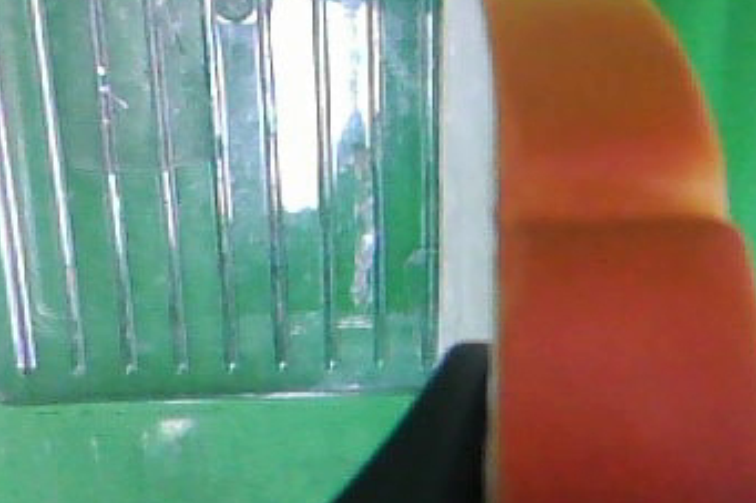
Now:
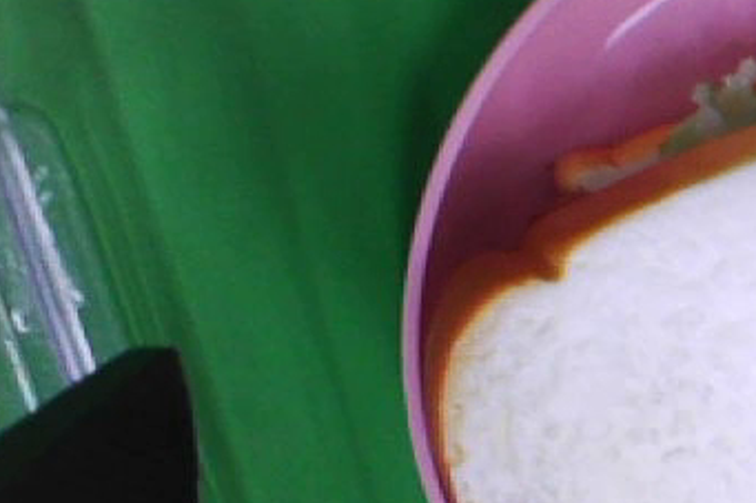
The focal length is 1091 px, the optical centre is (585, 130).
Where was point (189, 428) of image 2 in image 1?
on the gripper
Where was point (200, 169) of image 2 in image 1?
out of view
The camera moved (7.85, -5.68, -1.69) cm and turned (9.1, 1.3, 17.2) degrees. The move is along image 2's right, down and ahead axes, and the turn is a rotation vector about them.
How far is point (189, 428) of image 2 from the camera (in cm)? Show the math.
Same point in image 1: it moves with the camera, so can't triangulate
Estimated depth ≈ 11.9 cm
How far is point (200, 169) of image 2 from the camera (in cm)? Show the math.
Same point in image 1: out of view, so can't triangulate
Estimated depth ≈ 24.4 cm
